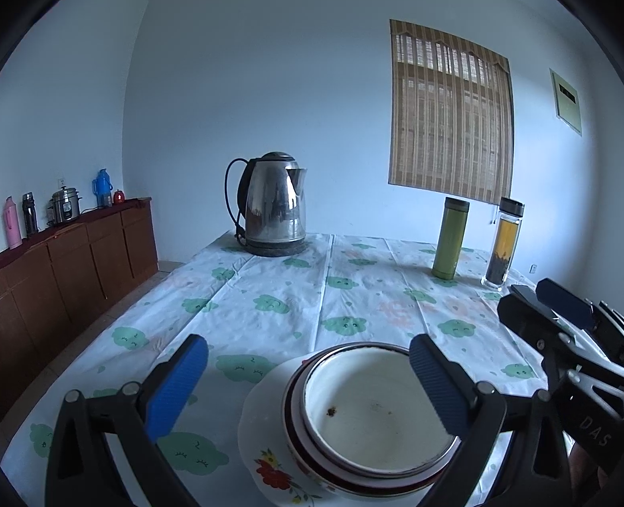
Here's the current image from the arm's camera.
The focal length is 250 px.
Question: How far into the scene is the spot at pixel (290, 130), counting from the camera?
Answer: 165.5 centimetres

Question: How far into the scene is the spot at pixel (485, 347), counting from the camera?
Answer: 28.3 centimetres

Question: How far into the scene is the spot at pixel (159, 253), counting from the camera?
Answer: 214.7 centimetres

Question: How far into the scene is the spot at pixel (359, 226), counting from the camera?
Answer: 185.5 centimetres

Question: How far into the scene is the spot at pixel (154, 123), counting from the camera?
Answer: 169.3 centimetres

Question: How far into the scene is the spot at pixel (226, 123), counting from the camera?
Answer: 167.2 centimetres

